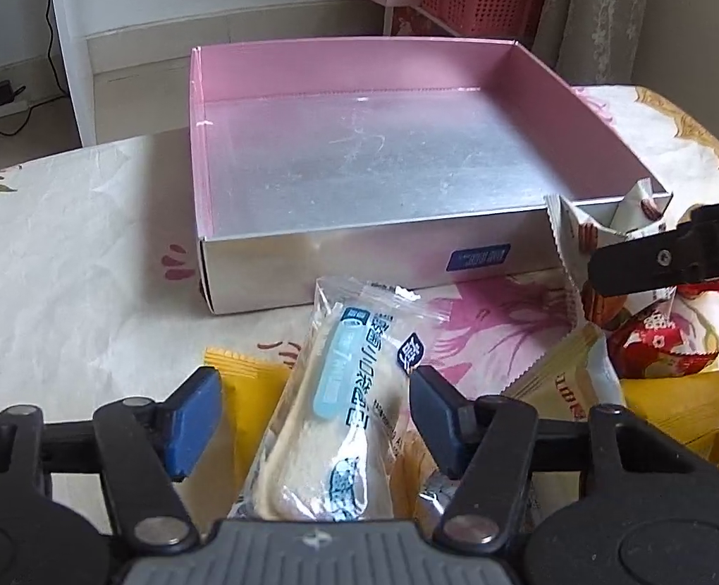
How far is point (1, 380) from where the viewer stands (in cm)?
18.9

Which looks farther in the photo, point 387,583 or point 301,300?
point 301,300

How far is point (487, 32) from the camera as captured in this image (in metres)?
0.891

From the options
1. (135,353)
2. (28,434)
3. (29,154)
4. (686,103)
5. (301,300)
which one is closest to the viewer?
(28,434)

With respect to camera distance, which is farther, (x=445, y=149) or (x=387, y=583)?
(x=445, y=149)

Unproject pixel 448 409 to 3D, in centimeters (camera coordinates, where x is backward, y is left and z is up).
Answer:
(-10.8, -1.9, -2.5)

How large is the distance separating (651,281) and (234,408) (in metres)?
0.146

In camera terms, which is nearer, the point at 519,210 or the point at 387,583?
the point at 387,583

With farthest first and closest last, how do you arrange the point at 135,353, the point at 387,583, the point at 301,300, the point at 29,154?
the point at 29,154, the point at 301,300, the point at 135,353, the point at 387,583

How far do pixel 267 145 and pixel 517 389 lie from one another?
0.210 m

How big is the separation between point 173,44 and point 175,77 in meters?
0.102

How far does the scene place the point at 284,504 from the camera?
12.2cm

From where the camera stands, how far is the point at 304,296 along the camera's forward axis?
23.4 cm

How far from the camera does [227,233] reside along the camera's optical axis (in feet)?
0.853

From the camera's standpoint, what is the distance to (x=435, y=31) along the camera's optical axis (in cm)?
96.9

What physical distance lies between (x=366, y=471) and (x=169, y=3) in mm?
1135

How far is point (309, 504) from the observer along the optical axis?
12.2cm

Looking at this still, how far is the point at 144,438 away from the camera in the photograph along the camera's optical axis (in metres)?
0.082

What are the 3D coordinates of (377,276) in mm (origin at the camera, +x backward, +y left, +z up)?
(-236, -8, 7)

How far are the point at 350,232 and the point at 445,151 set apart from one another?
148mm

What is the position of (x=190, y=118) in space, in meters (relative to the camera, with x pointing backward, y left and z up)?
(-0.253, 0.087, 0.090)

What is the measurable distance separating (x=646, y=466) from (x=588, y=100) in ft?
1.394

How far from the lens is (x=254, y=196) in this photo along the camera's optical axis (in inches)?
11.06
